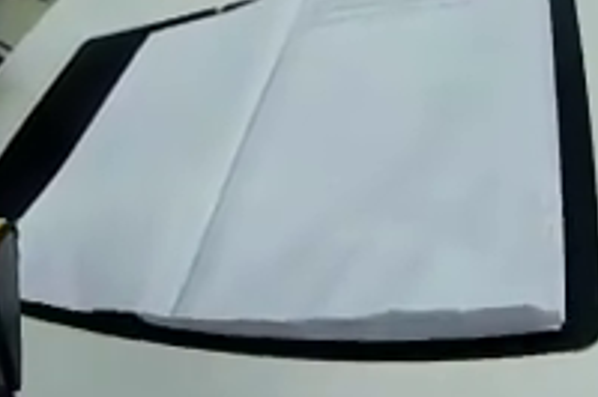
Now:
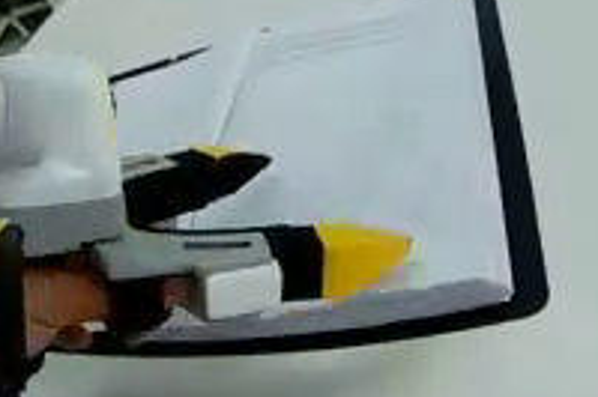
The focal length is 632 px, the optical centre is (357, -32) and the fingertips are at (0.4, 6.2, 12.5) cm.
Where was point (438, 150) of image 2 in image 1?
[496, 137]
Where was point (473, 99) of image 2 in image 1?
[539, 76]
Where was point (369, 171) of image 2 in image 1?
[419, 154]
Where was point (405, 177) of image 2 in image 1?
[458, 165]
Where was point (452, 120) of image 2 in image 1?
[514, 98]
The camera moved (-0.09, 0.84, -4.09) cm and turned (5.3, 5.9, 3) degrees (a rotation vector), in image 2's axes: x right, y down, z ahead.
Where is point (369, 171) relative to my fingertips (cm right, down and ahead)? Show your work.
Same point in image 1: (419, 154)
Lens distortion: small
Without the rotation = (419, 154) rotated by (-5.3, -5.9, -3) degrees = (366, 216)
Parallax in y = 216 − 171 = 45 px
Pixels from centre = 216 − (-32) = 248 px
Depth = (focal length × move down − pixels from centre × move ahead) / parallax = (632 × 0.84 − 248 × (-4.09)) / 45 = (530.88 − (-1014.32)) / 45 = 1545.2 / 45 = 34.3 cm
Right of the camera ≈ 0.7 cm
Down from the camera ≈ 11.4 cm
Offset = (right, down, depth) − fingertips = (0.7, 11.4, 34.3) − (0.4, 6.2, 12.5) = (0.3, 5.2, 21.8) cm
Between the fingers? no
